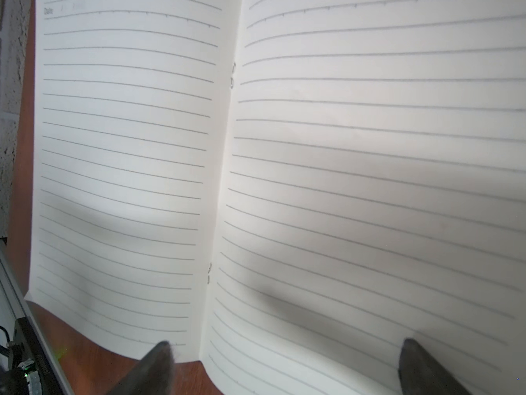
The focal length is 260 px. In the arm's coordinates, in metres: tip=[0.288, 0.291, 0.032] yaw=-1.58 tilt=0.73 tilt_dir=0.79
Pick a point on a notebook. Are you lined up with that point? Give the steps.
Notebook: pixel (322, 157)
Going straight down, the gripper lands at: (318, 333)
Offset right in the picture ~ 0.003 m
Offset up in the picture ~ 0.071 m
Picture right, in the arm's axes = (cos(yaw), sin(yaw)) = (cos(-1.58), sin(-1.58)) = (-0.009, -1.000)
Picture up, in the arm's axes = (-sin(yaw), cos(yaw)) = (1.000, -0.009)
Move = offset right * picture right + offset up * picture up = 0.003 * (-0.009, -1.000) + 0.071 * (1.000, -0.009) = (0.071, -0.004) m
Goal = tip + move = (0.288, 0.291) + (0.071, -0.004) = (0.359, 0.287) m
Length of the move = sqrt(0.071**2 + (-0.004)**2) = 0.071 m
Lined up (within 0.02 m)? 0.071 >= 0.02, so no
